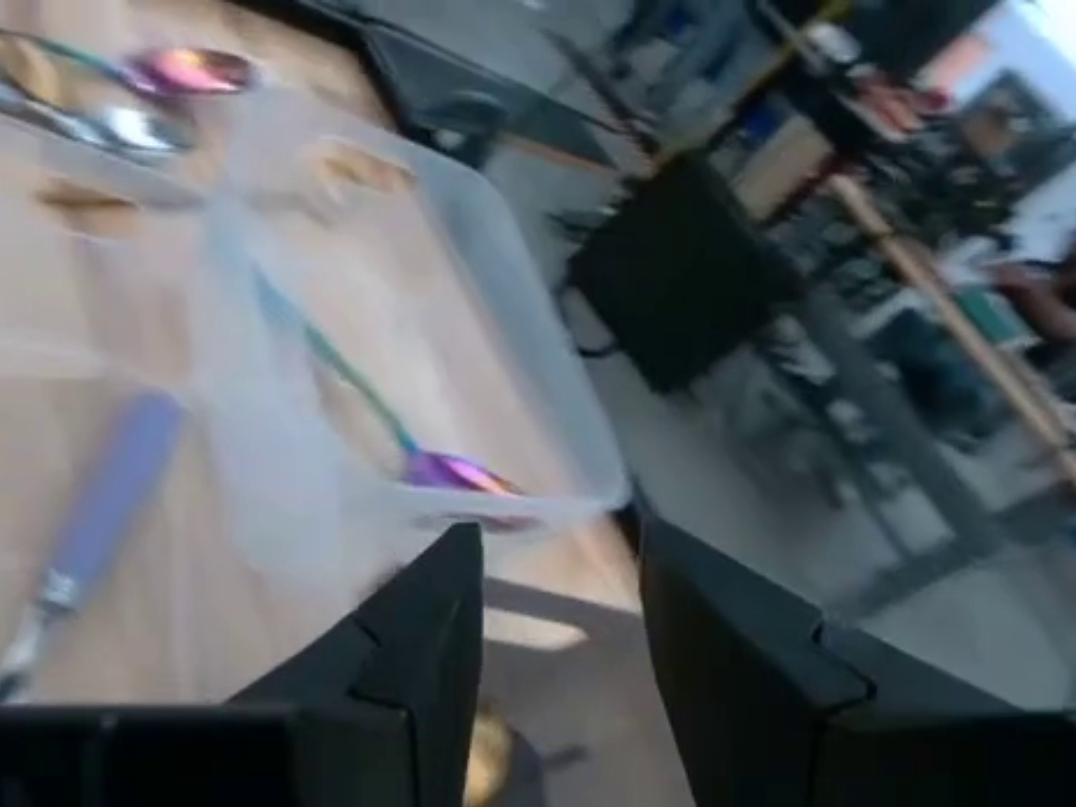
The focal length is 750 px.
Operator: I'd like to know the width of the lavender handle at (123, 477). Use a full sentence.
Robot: The lavender handle at (123, 477) is roughly 0.020 meters across.
